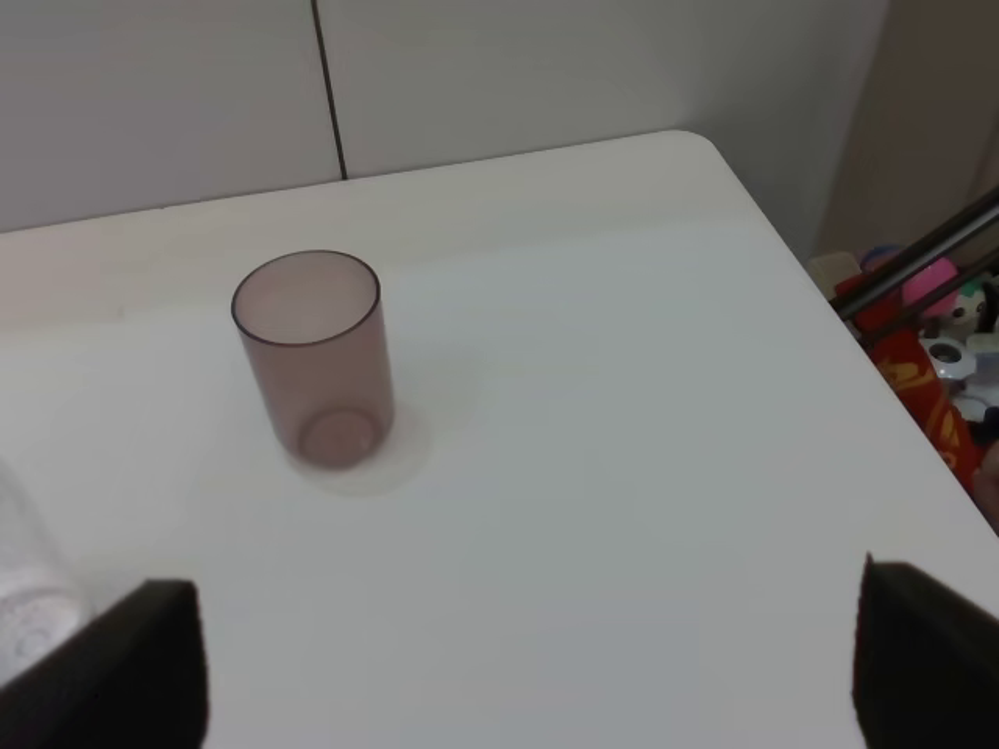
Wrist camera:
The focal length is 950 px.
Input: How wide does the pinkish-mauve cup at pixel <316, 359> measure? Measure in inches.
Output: Something like 2.5 in.
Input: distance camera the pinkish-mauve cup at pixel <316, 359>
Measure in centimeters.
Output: About 42.8 cm.
